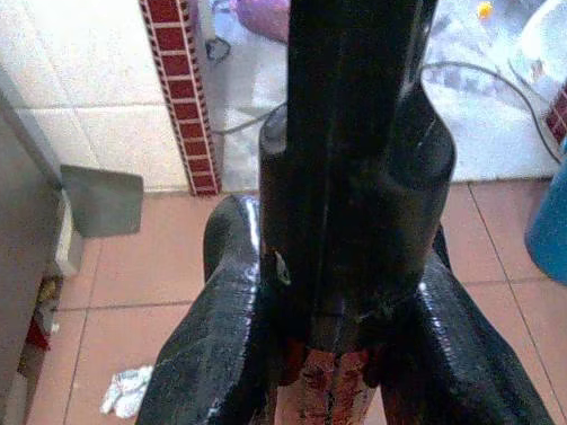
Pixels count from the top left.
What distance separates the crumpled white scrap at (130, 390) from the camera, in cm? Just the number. 80.4
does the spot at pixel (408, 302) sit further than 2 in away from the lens Yes.
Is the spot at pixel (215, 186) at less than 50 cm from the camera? No.
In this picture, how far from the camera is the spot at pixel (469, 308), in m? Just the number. 0.065
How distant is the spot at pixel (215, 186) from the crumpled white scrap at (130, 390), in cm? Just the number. 45.9
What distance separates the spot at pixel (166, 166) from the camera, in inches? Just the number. 39.5
